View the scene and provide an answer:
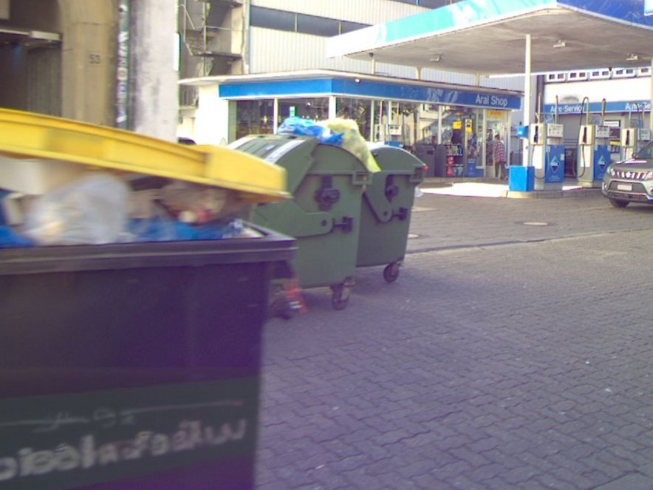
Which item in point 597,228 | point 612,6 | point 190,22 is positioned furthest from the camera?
point 190,22

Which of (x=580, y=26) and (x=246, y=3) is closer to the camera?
(x=580, y=26)

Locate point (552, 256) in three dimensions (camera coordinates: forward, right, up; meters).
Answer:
(9.52, 3.00, -0.15)

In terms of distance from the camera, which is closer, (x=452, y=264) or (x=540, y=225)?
(x=452, y=264)

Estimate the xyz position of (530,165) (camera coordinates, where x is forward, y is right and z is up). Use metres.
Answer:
(17.64, 5.06, 1.85)

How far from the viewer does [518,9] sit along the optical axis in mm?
14994

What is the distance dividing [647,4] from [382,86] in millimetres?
11112

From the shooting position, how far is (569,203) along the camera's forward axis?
15.7 m

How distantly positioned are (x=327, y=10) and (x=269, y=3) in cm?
281

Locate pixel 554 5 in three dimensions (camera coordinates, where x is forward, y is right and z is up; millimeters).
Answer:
(14939, 4903, 4936)

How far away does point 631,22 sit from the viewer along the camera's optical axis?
16.3 metres

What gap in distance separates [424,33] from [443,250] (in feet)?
34.8

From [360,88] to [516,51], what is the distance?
5075 mm

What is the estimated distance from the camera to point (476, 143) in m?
26.2

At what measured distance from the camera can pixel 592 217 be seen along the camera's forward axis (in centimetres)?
1324

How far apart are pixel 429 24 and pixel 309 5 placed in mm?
13412

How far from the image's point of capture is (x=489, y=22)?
1685cm

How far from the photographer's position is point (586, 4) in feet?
47.2

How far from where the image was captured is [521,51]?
21.6 meters

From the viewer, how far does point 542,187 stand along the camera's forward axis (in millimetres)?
18267

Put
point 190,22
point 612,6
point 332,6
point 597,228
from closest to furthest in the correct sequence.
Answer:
1. point 597,228
2. point 612,6
3. point 332,6
4. point 190,22

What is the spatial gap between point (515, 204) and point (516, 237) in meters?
5.28

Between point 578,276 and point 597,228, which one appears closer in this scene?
point 578,276
